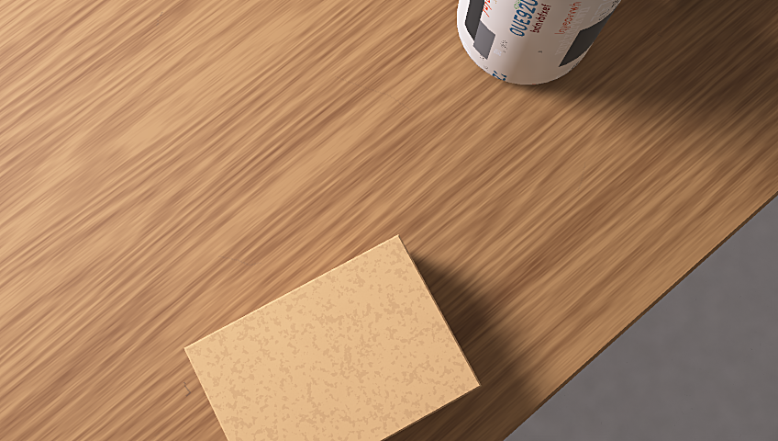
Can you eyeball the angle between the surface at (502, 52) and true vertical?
0°
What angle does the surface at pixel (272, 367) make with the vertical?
90°
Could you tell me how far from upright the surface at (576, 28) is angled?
0°
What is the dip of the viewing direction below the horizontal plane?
80°
